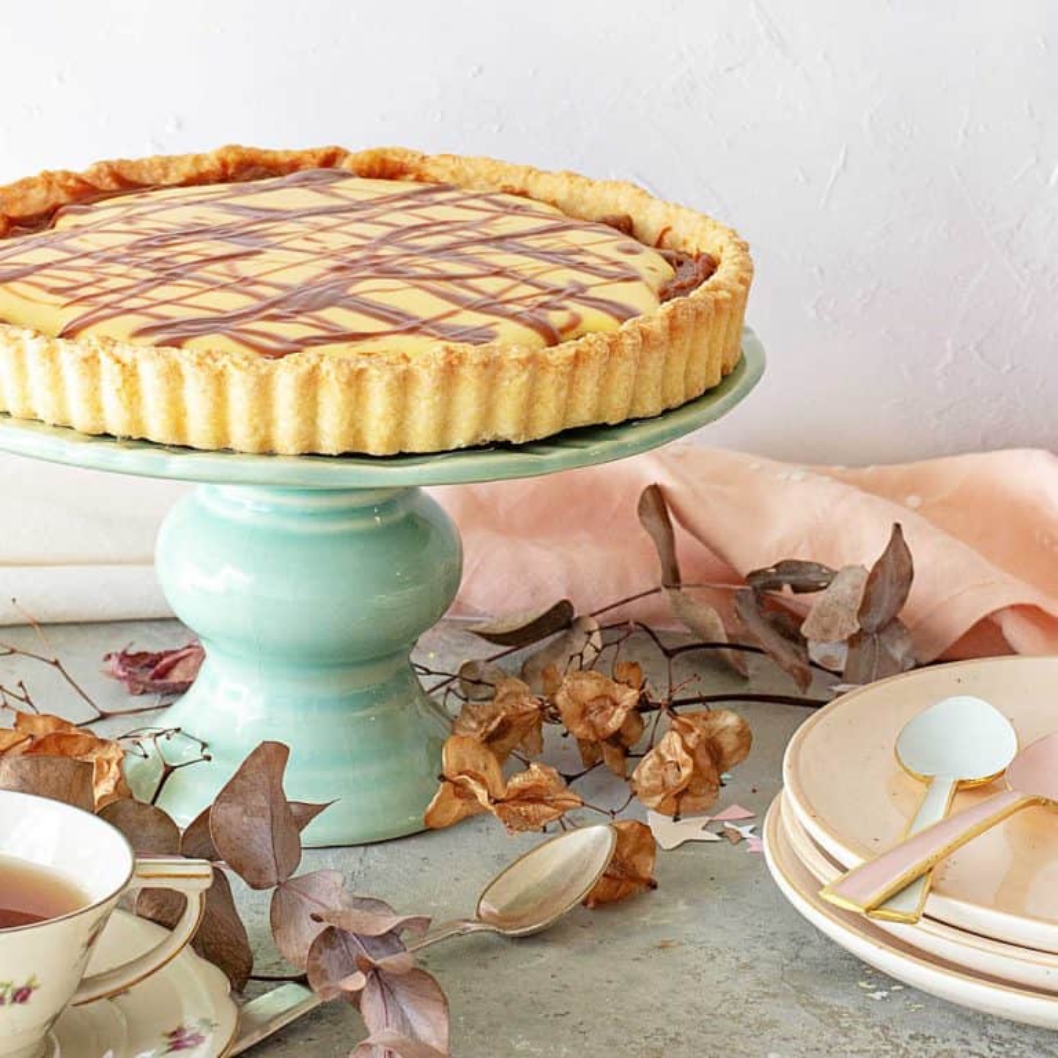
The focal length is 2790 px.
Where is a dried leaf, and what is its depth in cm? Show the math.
Pixel: (256, 820)
Endpoints: (256, 748), (258, 887)
Span in the image = √((258 - 256)² + (887 - 748)²) = 139 px
Physical span ≈ 3.8 cm
Distance from the camera = focal length · physical span / span in the image = 2790 · 3.8 / 139 = 76.3 cm
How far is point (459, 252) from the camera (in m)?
0.92
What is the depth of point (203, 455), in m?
0.81
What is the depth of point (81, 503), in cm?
107.0
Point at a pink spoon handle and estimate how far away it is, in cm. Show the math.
Pixel: (919, 853)
Endpoints: (831, 903), (1035, 798)
Span in the image = √((1035 - 831)² + (903 - 798)²) = 229 px
Physical span ≈ 6.2 cm
Distance from the camera = focal length · physical span / span in the image = 2790 · 6.2 / 229 = 75.5 cm
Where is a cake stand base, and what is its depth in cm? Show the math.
Pixel: (309, 648)
Endpoints: (292, 491), (334, 843)
Span in the image = √((334 - 292)² + (843 - 491)²) = 354 px
Physical span ≈ 11.5 cm
Distance from the camera = focal length · physical span / span in the image = 2790 · 11.5 / 354 = 90.6 cm
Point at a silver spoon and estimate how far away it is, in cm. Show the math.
Pixel: (495, 912)
Endpoints: (227, 1053), (616, 843)
Span in the image = √((616 - 227)² + (1053 - 843)²) = 442 px
Physical span ≈ 13.0 cm
Distance from the camera = focal length · physical span / span in the image = 2790 · 13.0 / 442 = 82.1 cm
